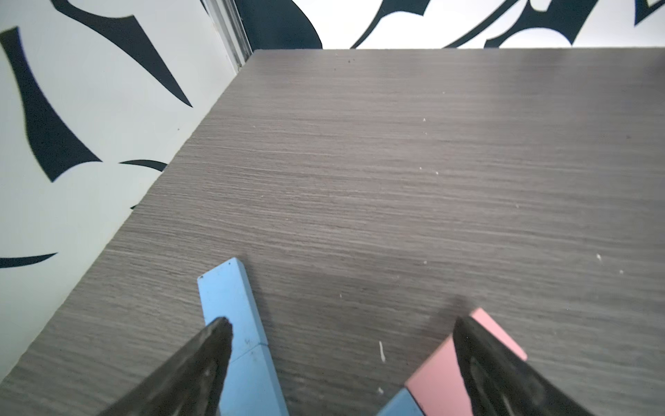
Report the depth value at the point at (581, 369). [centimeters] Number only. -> 12.5
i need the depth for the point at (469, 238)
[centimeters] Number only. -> 17.4
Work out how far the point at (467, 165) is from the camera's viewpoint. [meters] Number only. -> 0.216
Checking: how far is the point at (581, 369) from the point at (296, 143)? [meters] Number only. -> 0.264
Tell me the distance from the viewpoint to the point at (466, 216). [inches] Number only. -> 7.3
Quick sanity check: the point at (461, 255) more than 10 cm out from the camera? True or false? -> true
